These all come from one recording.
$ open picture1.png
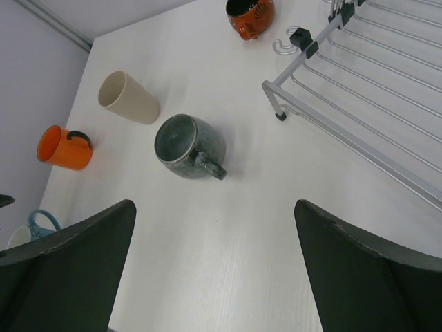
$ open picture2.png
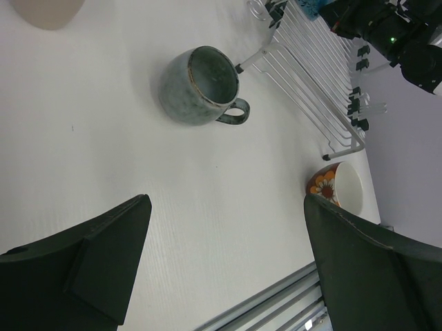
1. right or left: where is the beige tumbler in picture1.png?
left
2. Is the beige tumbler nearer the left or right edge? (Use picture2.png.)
left
